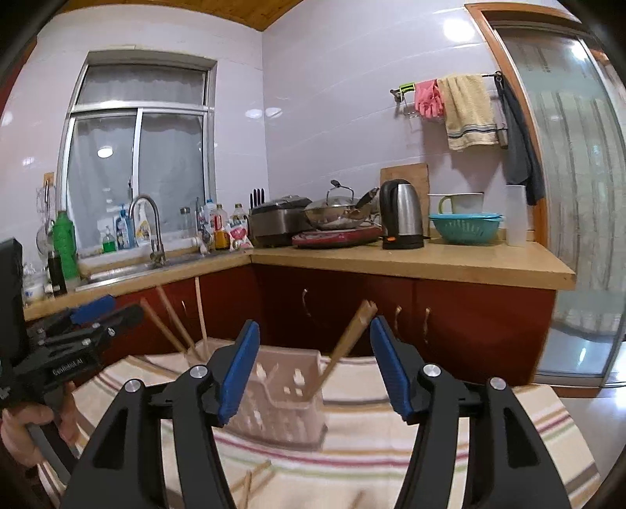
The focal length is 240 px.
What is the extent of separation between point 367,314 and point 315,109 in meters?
1.511

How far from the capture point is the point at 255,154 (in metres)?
1.650

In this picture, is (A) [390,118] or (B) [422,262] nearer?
(B) [422,262]

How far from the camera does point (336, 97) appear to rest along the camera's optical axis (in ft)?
3.906

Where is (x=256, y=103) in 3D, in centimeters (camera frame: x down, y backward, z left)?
(-131.2, -159.9, 46.7)

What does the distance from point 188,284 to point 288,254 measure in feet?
1.337

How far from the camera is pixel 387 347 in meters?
0.093

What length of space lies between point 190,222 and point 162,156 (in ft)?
1.785

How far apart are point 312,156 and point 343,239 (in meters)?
0.808

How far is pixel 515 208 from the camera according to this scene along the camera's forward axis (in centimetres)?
58.0

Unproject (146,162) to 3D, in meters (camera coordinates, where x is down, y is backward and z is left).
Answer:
(-0.676, -1.199, 1.114)

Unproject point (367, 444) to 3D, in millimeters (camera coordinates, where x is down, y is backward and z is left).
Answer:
(253, -264, -75)

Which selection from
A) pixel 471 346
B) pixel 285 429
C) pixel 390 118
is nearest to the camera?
pixel 285 429

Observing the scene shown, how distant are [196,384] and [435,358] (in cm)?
63.5

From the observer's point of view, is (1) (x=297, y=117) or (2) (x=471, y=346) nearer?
(2) (x=471, y=346)

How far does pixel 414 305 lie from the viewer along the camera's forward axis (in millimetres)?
571

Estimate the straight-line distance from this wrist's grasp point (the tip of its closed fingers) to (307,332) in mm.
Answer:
780

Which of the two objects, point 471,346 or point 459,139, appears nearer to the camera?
point 471,346

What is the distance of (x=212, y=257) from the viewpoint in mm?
1058

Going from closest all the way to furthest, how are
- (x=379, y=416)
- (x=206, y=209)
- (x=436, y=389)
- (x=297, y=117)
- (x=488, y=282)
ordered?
(x=436, y=389) < (x=379, y=416) < (x=488, y=282) < (x=206, y=209) < (x=297, y=117)

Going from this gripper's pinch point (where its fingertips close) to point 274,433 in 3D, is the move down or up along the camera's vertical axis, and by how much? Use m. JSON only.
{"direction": "down", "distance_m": 0.193}

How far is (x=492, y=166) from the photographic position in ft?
2.459

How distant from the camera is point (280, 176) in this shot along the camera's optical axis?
165.0 cm

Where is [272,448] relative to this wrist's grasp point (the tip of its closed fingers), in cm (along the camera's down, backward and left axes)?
(22.9, -14.0, 6.2)

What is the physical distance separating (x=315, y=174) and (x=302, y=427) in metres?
1.403

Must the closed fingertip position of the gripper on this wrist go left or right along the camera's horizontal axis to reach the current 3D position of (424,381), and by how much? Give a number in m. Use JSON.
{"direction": "right", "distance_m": 0.038}

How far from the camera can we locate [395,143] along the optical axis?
1041mm
